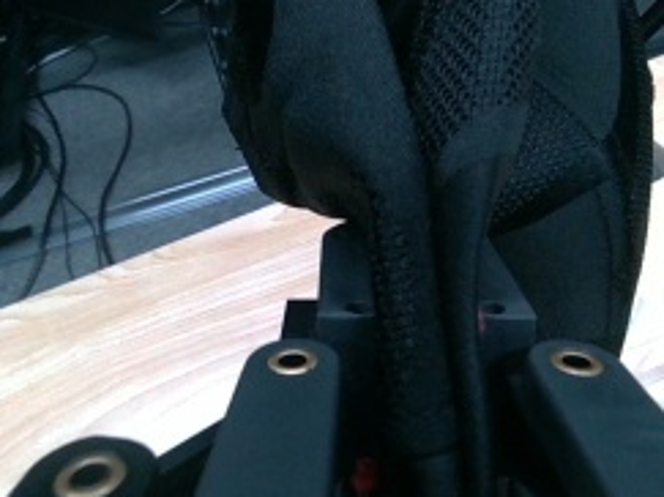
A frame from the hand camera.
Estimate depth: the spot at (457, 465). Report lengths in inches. 3.0
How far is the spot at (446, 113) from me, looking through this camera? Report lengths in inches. 3.2
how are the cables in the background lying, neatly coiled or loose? loose and messy
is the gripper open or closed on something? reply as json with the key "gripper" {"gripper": "closed"}
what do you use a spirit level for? checking if a surface is level
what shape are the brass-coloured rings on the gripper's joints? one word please round
